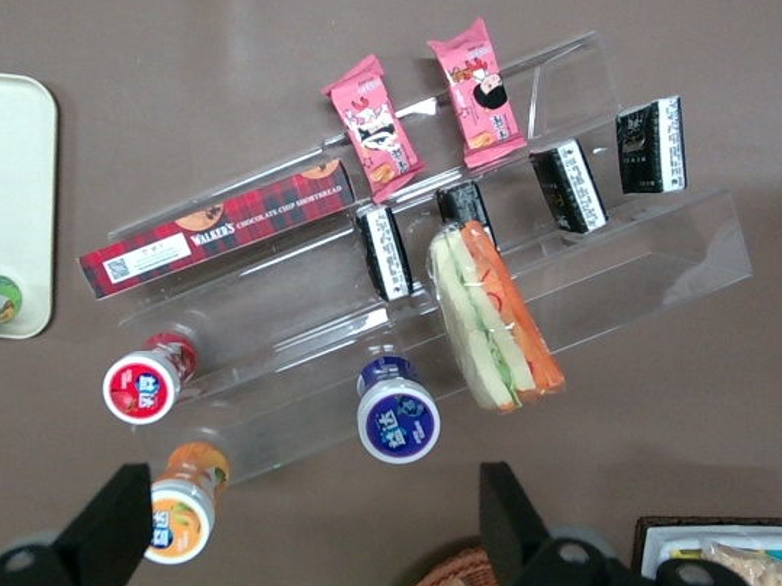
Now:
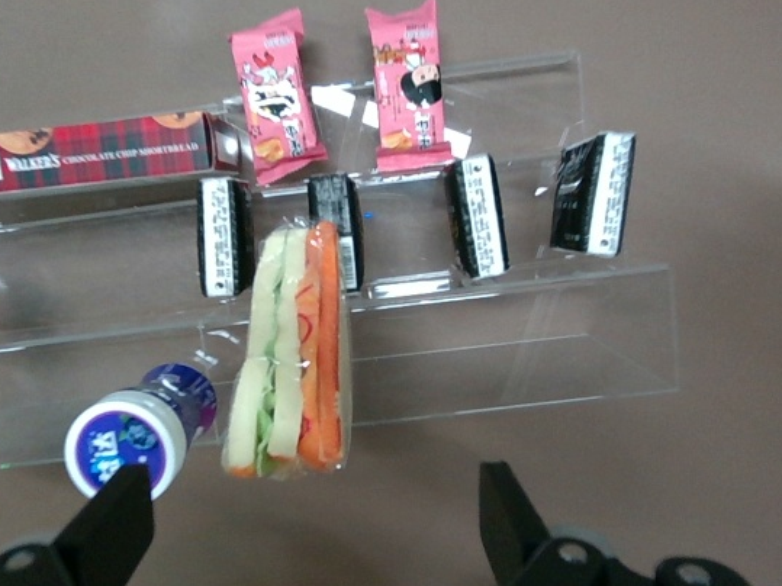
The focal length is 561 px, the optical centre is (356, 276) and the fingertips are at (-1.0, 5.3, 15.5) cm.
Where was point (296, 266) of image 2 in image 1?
[466, 259]
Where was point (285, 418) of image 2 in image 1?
[516, 365]
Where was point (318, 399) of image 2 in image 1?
[530, 346]
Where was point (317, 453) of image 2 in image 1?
[546, 381]
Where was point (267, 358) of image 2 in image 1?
[482, 329]
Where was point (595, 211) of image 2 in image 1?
[662, 160]
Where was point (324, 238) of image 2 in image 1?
[478, 233]
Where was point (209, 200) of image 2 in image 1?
[374, 227]
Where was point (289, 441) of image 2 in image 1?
[527, 379]
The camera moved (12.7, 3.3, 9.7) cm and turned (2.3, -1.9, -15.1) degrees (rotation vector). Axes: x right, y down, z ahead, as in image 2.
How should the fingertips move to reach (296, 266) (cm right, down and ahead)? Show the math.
Same point in image 1: (466, 259)
Lens distortion: small
With the camera's turn undone = (466, 259) rotated by (-2.3, 1.9, 15.1) degrees = (483, 313)
Parallax in x = 483 - 296 = 187 px
Pixels from centre = 483 - 356 = 127 px
Depth = (focal length * move right - pixels from centre * move ahead) / parallax = (561 * 12.7 - 127 * 9.7) / 187 = (7124.7 - 1231.9) / 187 = 5892.8 / 187 = 31.5 cm
Right of the camera = (x - centre x) * depth / focal length = (296 - 356) * 31.5 / 561 = -3.4 cm
Down from the camera = (y - centre y) * depth / focal length = (266 - 276) * 31.5 / 561 = -0.6 cm
From the fingertips = (right, down, depth) - fingertips = (-3.4, -0.6, 31.5) - (-1.0, 5.3, 15.5) = (-2.4, -5.9, 16.0) cm
Between the fingers? no
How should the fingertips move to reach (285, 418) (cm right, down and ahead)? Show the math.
Same point in image 1: (516, 365)
Lens distortion: small
With the camera's turn undone = (516, 365) rotated by (-2.3, 1.9, 15.1) degrees = (505, 431)
Parallax in x = 505 - 285 = 220 px
Pixels from centre = 505 - 356 = 149 px
Depth = (focal length * move right - pixels from centre * move ahead) / parallax = (561 * 12.7 - 149 * 9.7) / 220 = (7124.7 - 1445.3) / 220 = 5679.4 / 220 = 25.8 cm
Right of the camera = (x - centre x) * depth / focal length = (285 - 356) * 25.8 / 561 = -3.3 cm
Down from the camera = (y - centre y) * depth / focal length = (418 - 276) * 25.8 / 561 = 6.5 cm
From the fingertips = (right, down, depth) - fingertips = (-3.3, 6.5, 25.8) - (-1.0, 5.3, 15.5) = (-2.3, 1.2, 10.3) cm
Between the fingers? no
